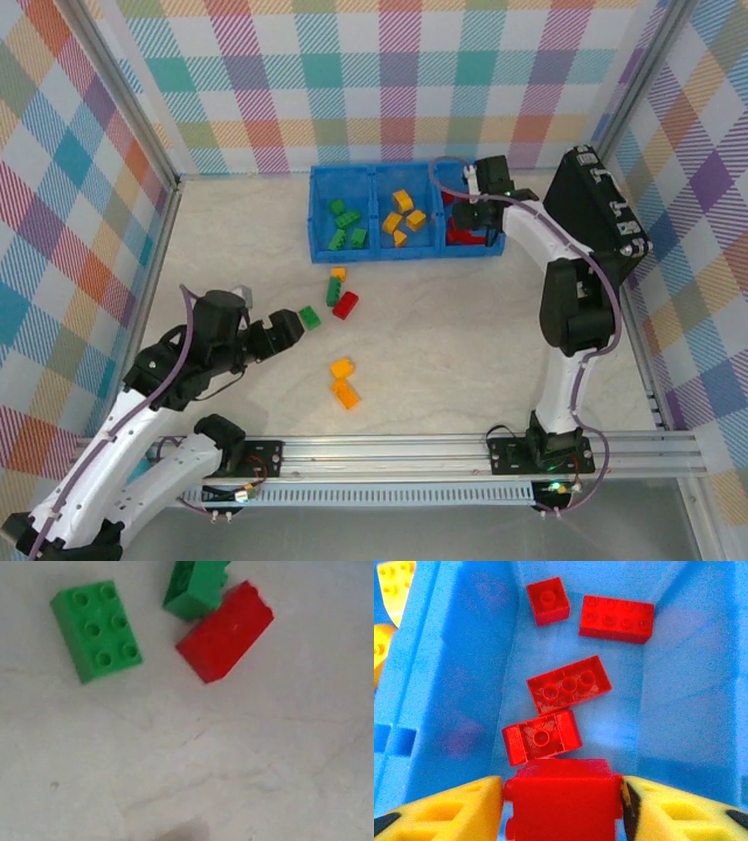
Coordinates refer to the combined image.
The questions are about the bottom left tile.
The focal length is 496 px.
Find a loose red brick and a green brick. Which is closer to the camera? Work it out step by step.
Loose red brick: pixel (225, 632), depth ≈ 30.2 cm
Green brick: pixel (98, 630), depth ≈ 25.8 cm
Comparison: 25.8 < 30.2
Answer: green brick
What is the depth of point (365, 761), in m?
0.397
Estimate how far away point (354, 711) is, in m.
0.391
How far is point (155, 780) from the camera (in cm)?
29.5
